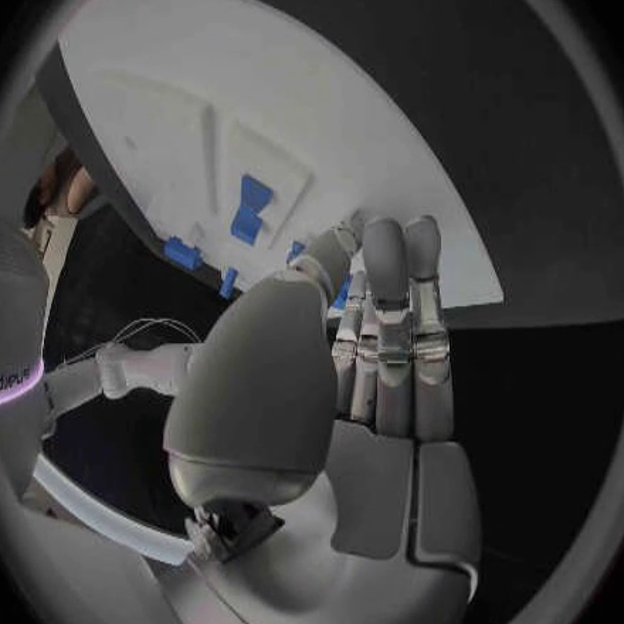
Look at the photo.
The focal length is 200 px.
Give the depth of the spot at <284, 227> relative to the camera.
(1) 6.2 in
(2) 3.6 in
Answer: (1)
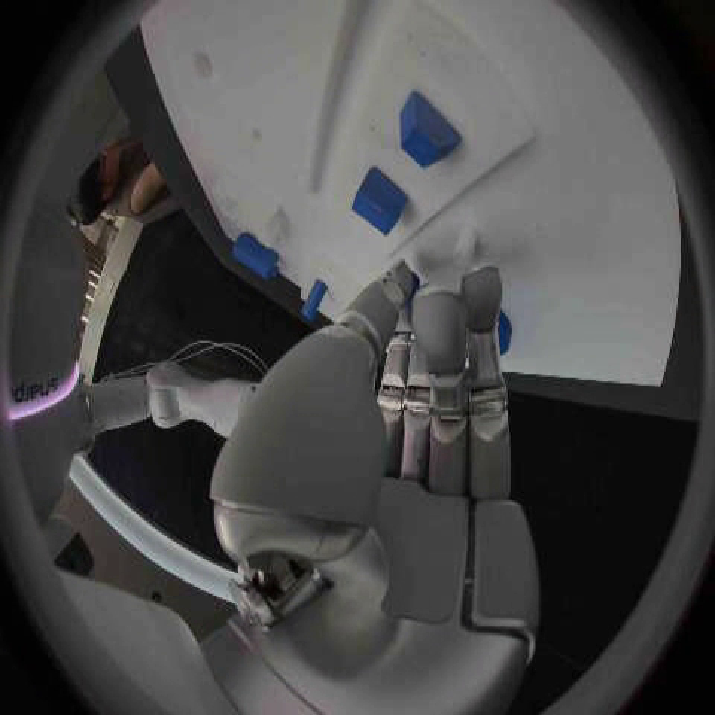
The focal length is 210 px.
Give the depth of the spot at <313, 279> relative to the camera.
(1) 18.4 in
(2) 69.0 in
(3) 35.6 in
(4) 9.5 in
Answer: (4)
